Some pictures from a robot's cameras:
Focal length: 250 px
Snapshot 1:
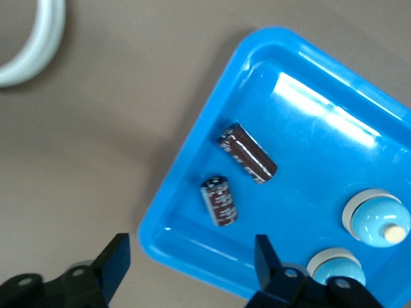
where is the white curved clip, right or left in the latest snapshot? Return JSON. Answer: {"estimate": "left"}
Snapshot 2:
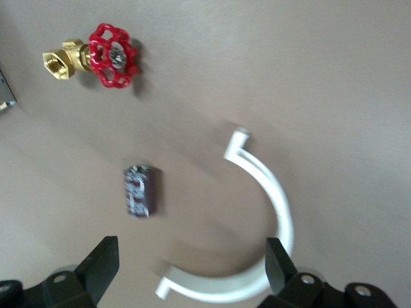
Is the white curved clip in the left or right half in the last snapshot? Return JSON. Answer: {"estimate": "right"}
